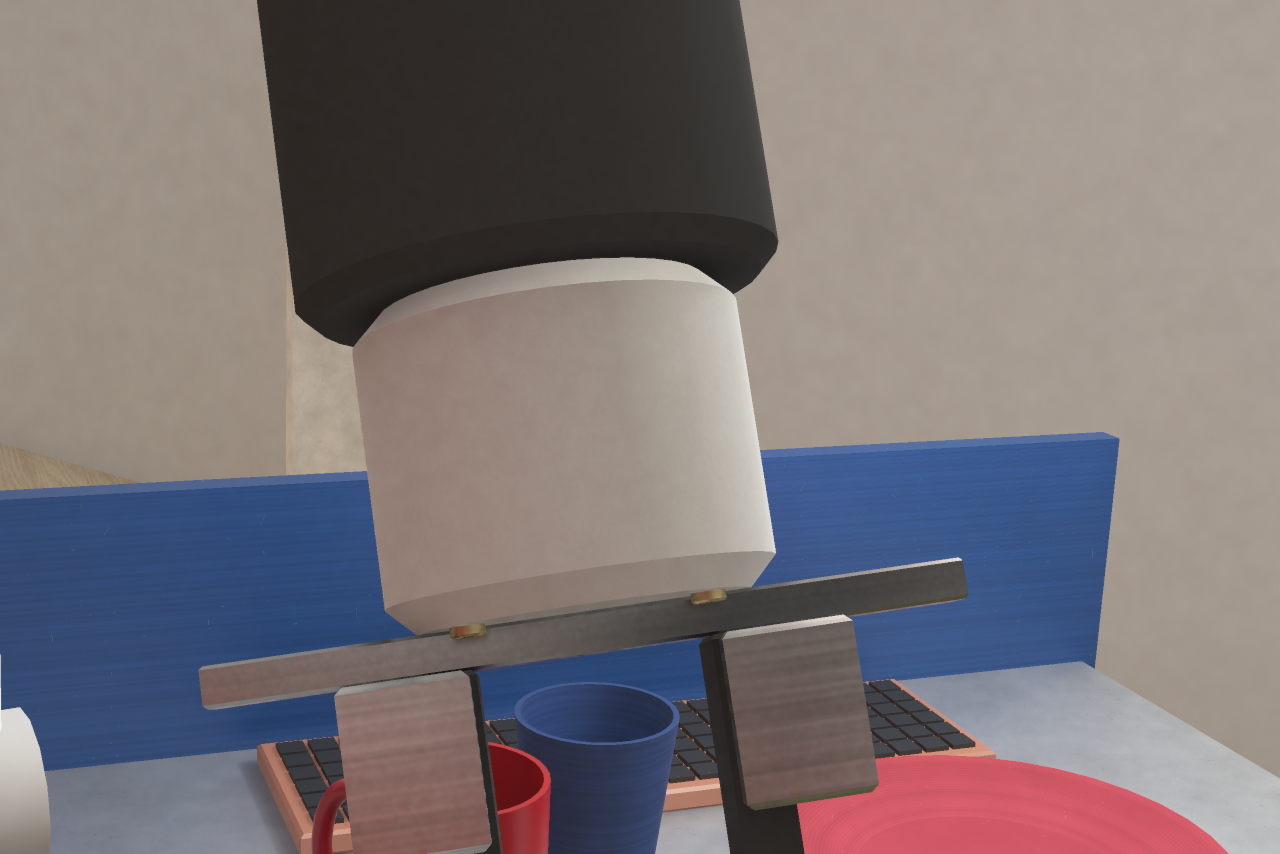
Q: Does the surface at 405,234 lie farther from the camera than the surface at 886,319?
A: No
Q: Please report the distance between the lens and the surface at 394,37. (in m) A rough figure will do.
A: 0.25 meters
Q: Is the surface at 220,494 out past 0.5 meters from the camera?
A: Yes
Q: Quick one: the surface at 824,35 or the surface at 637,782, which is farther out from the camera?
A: The surface at 824,35
